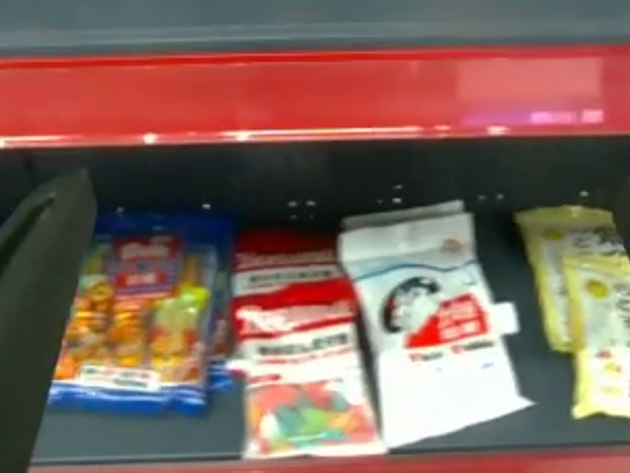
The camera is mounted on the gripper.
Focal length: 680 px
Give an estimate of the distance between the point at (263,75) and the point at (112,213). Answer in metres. Around 0.491 metres
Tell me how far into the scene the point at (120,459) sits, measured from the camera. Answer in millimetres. Around 593 millimetres
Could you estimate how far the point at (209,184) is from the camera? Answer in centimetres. Around 73.8 centimetres
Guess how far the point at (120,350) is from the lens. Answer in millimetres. Around 631 millimetres
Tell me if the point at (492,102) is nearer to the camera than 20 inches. Yes
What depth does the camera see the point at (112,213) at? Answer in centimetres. Around 74.7 centimetres
